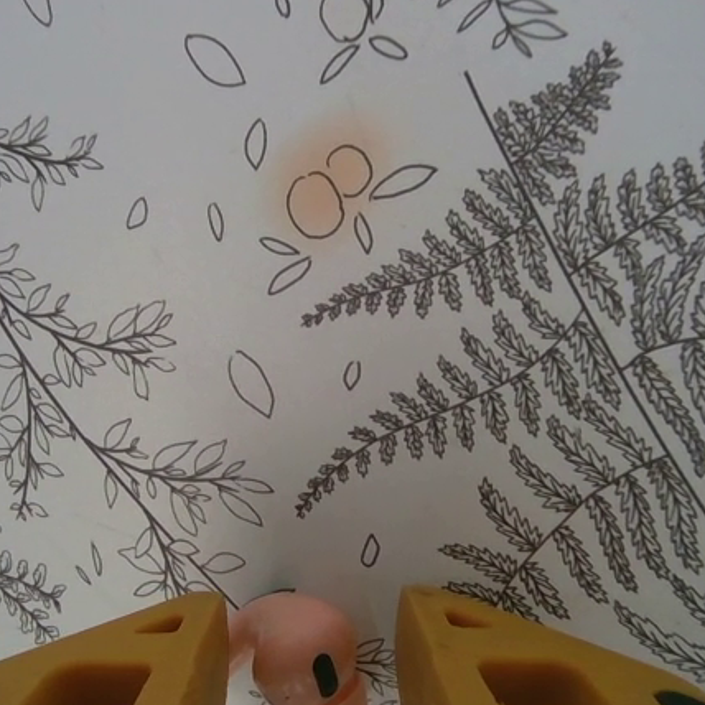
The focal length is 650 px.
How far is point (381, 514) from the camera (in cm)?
9.3
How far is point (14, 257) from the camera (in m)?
0.105
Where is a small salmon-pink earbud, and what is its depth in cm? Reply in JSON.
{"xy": [298, 638], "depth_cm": 8.6}
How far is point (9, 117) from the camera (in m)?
0.101
